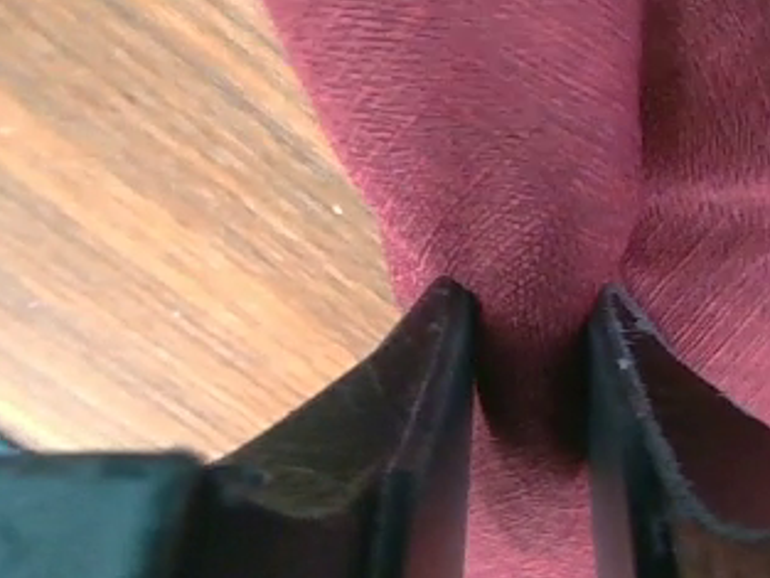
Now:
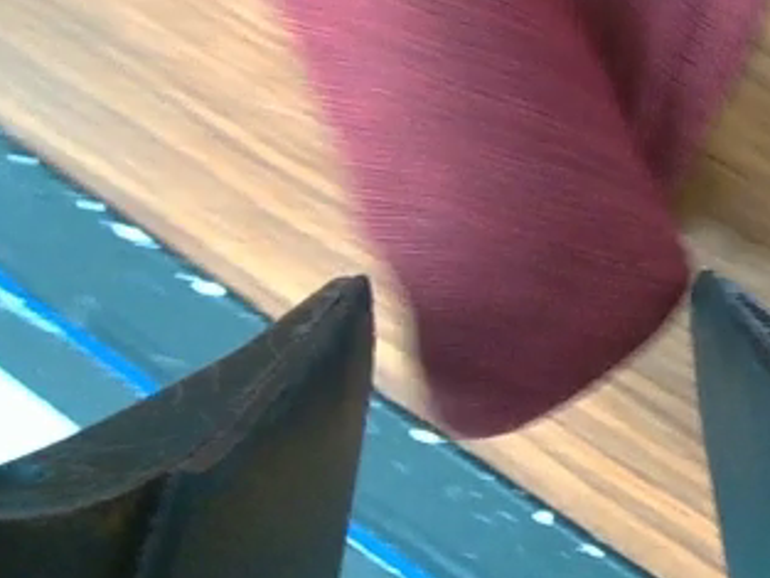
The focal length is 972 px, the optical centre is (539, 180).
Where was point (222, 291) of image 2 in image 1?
hidden
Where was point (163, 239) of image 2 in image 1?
hidden
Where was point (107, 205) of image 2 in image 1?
hidden
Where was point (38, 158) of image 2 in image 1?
[4, 438]
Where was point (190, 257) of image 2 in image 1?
hidden
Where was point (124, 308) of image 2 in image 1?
hidden
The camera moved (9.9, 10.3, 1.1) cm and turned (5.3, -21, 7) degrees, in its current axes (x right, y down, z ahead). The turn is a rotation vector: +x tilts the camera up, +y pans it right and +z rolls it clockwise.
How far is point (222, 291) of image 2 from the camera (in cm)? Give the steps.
Match in image 1: hidden, so can't triangulate
Depth ≈ 24.2 cm
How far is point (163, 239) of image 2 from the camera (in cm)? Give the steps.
Match in image 1: hidden, so can't triangulate
Depth ≈ 24.2 cm
